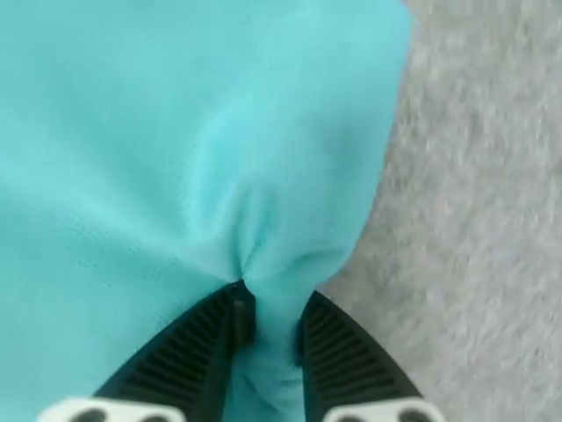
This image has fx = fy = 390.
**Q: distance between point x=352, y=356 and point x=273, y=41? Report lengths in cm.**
9

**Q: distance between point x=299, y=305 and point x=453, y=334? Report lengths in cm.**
11

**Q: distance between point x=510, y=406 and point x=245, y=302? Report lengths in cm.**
19

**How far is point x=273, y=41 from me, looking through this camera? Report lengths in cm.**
11

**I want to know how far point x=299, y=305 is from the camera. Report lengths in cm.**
12

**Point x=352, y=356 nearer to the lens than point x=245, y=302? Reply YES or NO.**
YES

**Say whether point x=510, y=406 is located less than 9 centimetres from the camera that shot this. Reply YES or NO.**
NO

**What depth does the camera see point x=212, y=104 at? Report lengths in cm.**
11

